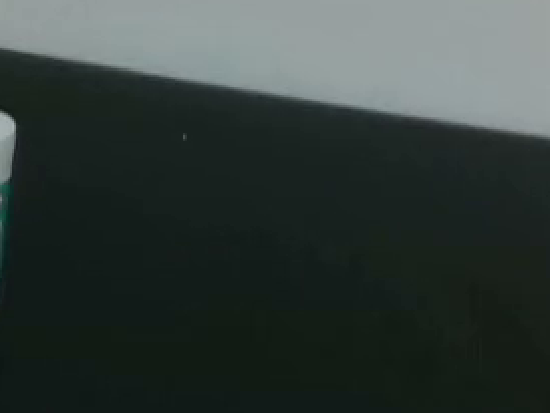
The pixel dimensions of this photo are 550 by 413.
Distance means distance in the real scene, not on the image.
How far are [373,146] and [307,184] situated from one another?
0.05m

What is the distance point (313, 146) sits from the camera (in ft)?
1.76

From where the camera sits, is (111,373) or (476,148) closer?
(111,373)

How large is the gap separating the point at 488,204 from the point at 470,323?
8.4 cm

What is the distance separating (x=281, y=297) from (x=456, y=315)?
0.220 ft

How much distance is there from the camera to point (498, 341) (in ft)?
1.50

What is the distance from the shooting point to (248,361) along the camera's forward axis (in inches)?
16.37

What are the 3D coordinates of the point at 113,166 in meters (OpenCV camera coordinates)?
(-0.065, -0.017, 0.489)

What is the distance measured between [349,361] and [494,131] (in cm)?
19.1

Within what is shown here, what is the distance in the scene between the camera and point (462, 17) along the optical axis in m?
0.56

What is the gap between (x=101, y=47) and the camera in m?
0.55

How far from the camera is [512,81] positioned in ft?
1.89

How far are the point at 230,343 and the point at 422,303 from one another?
84 mm

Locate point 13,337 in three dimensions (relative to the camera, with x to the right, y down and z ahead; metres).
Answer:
(-0.086, 0.043, 0.396)

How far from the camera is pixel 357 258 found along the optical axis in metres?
0.48

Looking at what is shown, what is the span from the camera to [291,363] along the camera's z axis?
1.378ft

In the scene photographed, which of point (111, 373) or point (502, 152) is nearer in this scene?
point (111, 373)

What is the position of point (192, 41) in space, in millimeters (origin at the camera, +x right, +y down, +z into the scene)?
(-37, -74, 552)

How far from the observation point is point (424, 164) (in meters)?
0.55

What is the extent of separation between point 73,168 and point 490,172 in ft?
0.62
